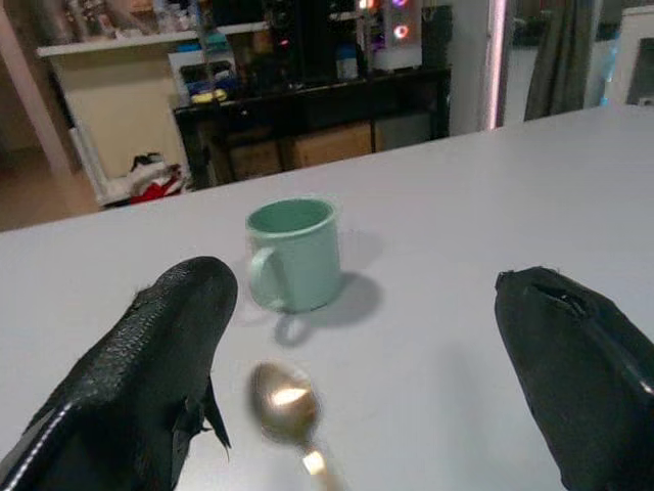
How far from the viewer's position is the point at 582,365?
7.0 centimetres

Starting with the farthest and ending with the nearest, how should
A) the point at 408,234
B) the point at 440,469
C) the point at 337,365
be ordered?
the point at 408,234
the point at 337,365
the point at 440,469

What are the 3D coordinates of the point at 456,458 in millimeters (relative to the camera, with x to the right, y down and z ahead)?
(70, 119, 229)

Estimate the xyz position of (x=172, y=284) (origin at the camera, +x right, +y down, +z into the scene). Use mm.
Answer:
(-30, 8, 80)

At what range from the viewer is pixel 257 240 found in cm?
33.5

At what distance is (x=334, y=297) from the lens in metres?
0.37

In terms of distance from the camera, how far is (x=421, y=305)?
1.153 ft

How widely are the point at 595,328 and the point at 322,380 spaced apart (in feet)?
0.77

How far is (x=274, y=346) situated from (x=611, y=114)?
0.93 meters

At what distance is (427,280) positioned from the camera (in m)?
0.38

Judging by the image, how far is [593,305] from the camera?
74 millimetres

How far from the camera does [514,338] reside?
3.63 inches

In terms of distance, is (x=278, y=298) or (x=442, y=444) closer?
(x=442, y=444)

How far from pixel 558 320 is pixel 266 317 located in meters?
0.30

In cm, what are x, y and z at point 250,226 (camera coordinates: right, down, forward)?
(-6.5, -1.5, 34.6)

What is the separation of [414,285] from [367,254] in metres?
0.07

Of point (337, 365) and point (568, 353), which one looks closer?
point (568, 353)

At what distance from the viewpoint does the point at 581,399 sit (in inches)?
2.77

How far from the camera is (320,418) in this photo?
0.26 meters

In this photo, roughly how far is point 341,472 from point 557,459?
175mm

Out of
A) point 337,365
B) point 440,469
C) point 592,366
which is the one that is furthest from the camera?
point 337,365

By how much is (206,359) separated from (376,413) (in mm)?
200

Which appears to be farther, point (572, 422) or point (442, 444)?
point (442, 444)
